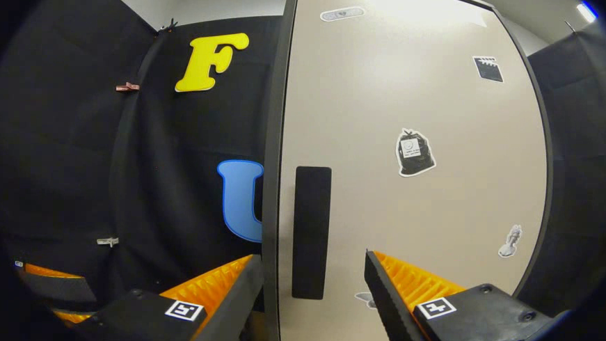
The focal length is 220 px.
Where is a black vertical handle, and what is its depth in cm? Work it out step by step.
Pixel: (311, 233)
Opposite edges: (292, 232), (329, 233)
Apparent size = sqrt((329 - 292)^2 + (233 - 232)^2) = 37 px
Physical size ≈ 3.5 cm
Distance = focal length * physical size / apparent size = 220 * 3.5 / 37 = 20.8 cm
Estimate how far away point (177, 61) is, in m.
0.787
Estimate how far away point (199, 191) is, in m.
0.728
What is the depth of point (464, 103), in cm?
20.0
